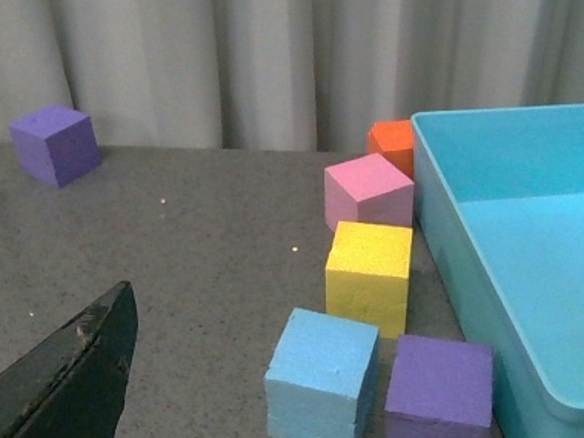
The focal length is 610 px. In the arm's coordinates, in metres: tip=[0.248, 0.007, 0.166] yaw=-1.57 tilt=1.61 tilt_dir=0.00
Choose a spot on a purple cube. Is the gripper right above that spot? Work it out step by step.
Purple cube: at (438, 400)
Spot straight below the gripper: below the picture
Offset right in the picture ≈ 0.050 m
Offset up in the picture ≈ 0.163 m
Picture right, in the arm's axes = (cos(yaw), sin(yaw)) = (cos(-1.57), sin(-1.57)) = (0.001, -1.000)
Picture up, in the arm's axes = (-sin(yaw), cos(yaw)) = (1.000, 0.001)
Move = offset right × picture right + offset up × picture up = 0.050 × (0.001, -1.000) + 0.163 × (1.000, 0.001) = (0.163, -0.050) m
New position = tip + move = (0.248, 0.007) + (0.163, -0.050) = (0.411, -0.043) m
Length of the move = √(0.163² + (-0.050)²) = 0.170 m
Lined up (within 0.02 m)? 0.170 ≥ 0.02, so no
